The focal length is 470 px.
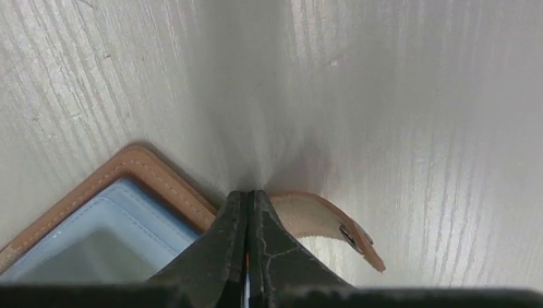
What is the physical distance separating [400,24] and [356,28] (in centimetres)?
1.2

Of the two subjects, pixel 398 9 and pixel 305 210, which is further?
pixel 305 210

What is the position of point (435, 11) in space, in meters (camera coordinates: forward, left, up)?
(0.123, -0.042, 0.037)

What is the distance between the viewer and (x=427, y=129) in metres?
0.144

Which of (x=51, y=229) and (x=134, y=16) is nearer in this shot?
(x=134, y=16)

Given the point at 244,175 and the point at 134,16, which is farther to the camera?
the point at 244,175

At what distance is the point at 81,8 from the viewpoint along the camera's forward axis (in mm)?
109

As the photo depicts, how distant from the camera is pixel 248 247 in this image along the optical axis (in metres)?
0.101

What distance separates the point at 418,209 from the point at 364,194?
21 millimetres

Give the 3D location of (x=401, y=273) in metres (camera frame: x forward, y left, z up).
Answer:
(0.180, -0.049, -0.045)

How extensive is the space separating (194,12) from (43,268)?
0.099 m

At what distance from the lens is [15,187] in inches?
5.30

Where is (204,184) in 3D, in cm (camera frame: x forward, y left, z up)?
(14.4, 2.1, -0.9)

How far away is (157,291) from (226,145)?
0.104m

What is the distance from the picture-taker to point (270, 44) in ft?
0.398

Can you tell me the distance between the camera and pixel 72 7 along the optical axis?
109mm

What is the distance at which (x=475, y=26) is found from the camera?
12.7cm

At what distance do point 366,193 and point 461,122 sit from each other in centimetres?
3.6

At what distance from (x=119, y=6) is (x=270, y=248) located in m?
0.067

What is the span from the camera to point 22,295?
3.3 cm

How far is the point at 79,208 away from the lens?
14.1 cm
